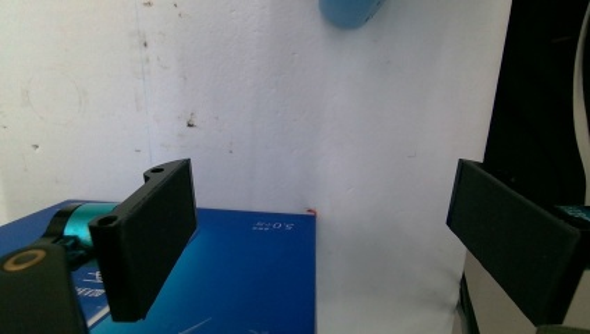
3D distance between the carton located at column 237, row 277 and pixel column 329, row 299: 151 millimeters
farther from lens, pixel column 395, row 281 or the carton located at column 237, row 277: Pixel column 395, row 281
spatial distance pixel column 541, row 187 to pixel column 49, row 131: 524 millimeters
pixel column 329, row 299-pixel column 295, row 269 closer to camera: Pixel column 295, row 269
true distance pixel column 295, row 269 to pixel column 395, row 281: 145 millimeters
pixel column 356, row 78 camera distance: 251 millimeters
